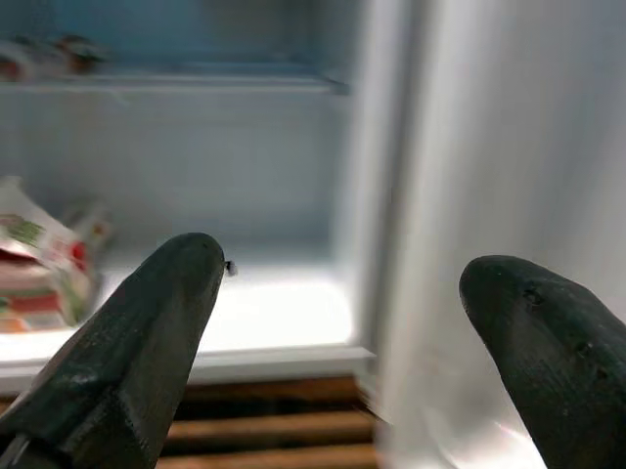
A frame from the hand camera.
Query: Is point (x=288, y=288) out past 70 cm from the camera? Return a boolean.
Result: False
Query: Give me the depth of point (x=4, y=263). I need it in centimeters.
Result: 28.8 cm.
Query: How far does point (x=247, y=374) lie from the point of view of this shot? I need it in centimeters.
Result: 31.4 cm.
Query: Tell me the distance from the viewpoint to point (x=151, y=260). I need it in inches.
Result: 3.1 in.
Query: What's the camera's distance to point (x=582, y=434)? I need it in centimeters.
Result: 6.3 cm.
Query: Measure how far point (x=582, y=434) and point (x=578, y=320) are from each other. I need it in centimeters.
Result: 1.8 cm.
